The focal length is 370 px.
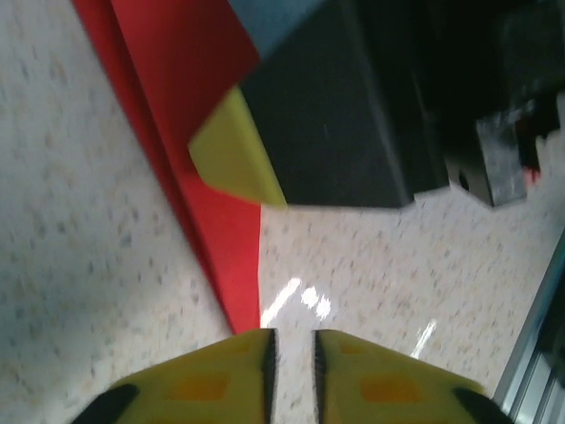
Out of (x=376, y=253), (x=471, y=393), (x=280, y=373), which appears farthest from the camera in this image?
(x=376, y=253)

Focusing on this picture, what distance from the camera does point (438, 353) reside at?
0.218 meters

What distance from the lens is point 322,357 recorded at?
7.5 cm

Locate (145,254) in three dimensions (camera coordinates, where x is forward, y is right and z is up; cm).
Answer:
(13.9, -5.1, -1.6)

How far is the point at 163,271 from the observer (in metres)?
0.142

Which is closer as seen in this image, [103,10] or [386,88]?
[386,88]

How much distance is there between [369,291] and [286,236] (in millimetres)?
58

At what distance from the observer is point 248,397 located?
0.198 feet

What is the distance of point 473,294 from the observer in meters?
0.240

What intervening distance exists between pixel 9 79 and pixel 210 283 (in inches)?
3.87

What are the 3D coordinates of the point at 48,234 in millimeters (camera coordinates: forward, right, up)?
(124, -78, -8)

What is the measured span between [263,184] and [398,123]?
0.040 m

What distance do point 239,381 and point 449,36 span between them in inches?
3.57

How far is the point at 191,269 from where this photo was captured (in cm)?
14.8

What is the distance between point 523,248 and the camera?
0.277 meters

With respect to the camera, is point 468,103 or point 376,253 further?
point 376,253

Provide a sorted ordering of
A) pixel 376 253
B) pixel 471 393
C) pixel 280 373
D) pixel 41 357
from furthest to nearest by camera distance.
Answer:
pixel 376 253
pixel 280 373
pixel 41 357
pixel 471 393

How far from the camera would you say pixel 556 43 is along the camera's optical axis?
0.071 meters

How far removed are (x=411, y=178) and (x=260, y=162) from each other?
4.2 cm

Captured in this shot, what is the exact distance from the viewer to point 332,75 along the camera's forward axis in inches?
3.50

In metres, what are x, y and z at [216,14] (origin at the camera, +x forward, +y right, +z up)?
(0.161, -0.029, 0.086)

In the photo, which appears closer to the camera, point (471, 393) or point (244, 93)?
point (471, 393)

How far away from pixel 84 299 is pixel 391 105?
0.117 m
